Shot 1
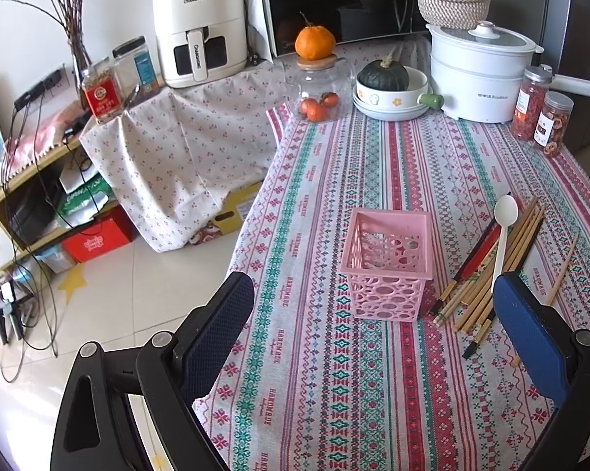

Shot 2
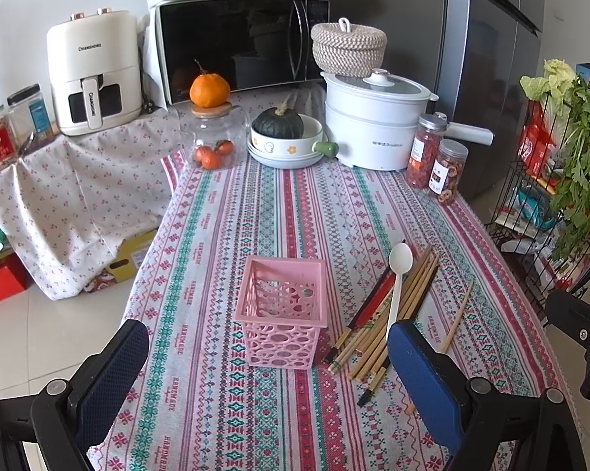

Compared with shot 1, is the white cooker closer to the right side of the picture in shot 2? no
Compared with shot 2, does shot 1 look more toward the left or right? left
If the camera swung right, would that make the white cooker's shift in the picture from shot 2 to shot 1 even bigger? no
